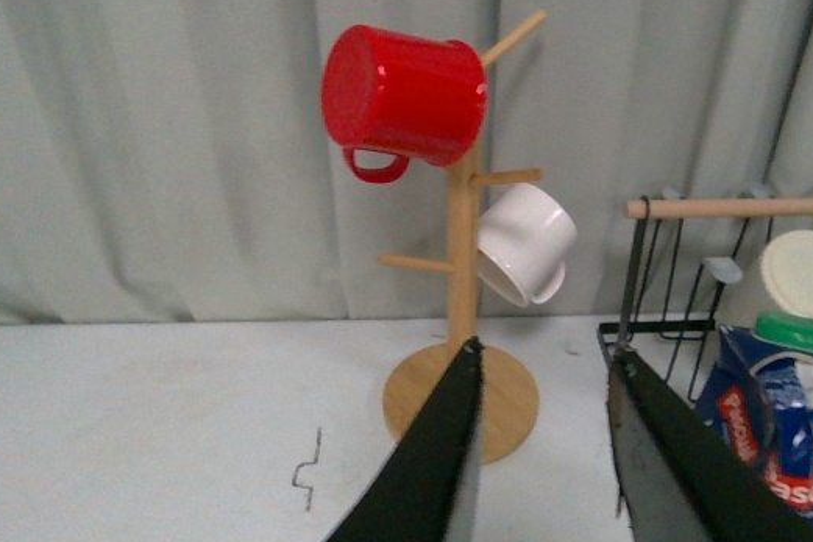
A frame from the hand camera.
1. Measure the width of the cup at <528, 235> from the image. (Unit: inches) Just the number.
3.3
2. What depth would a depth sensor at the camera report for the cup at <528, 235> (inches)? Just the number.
17.3
